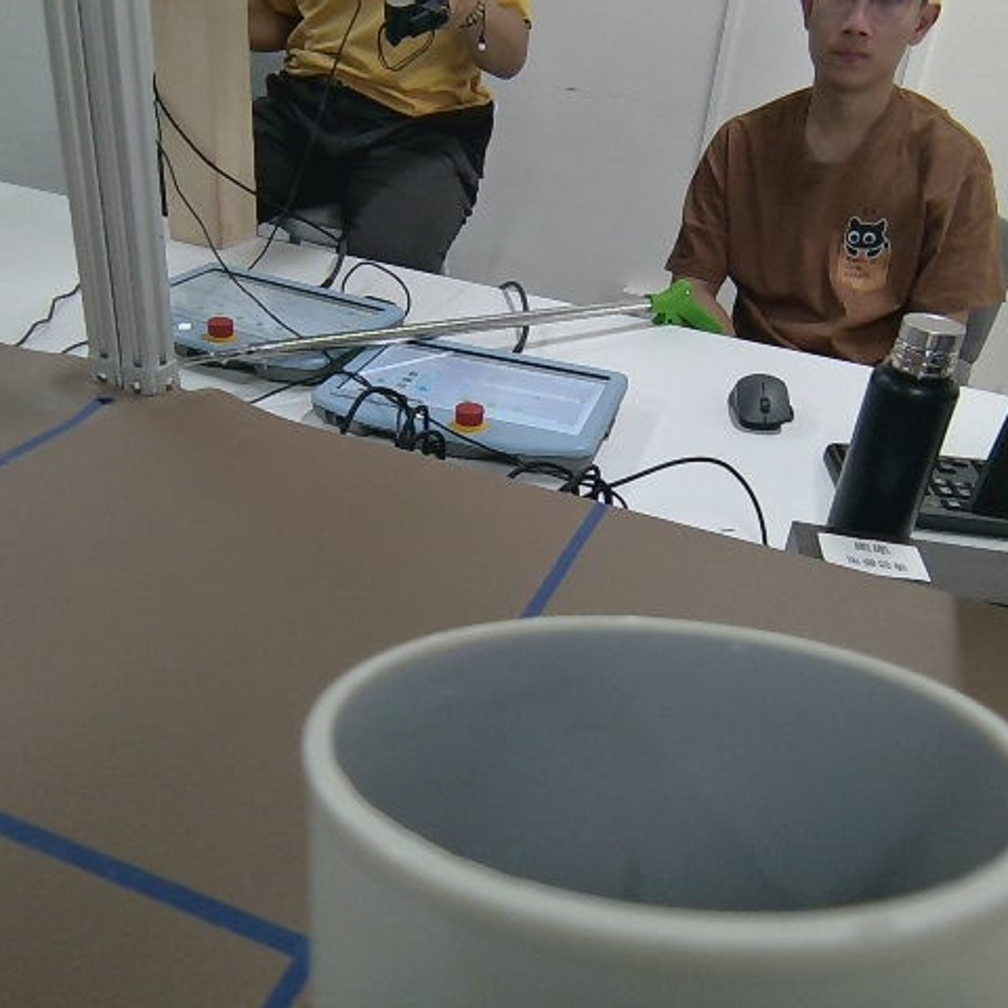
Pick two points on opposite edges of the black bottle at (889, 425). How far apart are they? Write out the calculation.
Physical span ≈ 6.7 cm
Endpoints: (859, 415), (941, 442)
Span in the image = √((941 − 859)² + (442 − 415)²) = 86 px
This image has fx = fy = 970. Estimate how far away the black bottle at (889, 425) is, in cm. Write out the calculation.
Distance from the camera = focal length × physical span / span in the image = 970 × 6.7 / 86 = 75.6 cm
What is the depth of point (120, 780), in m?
0.456
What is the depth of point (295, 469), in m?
0.720
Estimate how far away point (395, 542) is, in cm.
64.9
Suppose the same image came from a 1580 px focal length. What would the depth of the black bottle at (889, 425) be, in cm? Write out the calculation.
Distance from the camera = focal length × physical span / span in the image = 1580 × 6.7 / 86 = 123.1 cm
